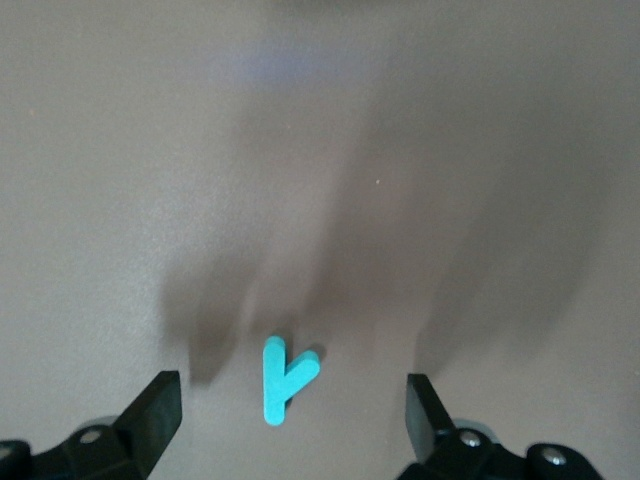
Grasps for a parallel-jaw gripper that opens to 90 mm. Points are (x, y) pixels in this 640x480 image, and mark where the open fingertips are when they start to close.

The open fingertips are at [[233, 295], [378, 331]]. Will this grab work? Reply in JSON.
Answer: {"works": false, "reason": "misses"}

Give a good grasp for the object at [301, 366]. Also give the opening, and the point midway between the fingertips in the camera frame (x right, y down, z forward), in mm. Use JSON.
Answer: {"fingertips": [[231, 340], [342, 390]], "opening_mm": 50, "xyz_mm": [-14, 50, 157]}

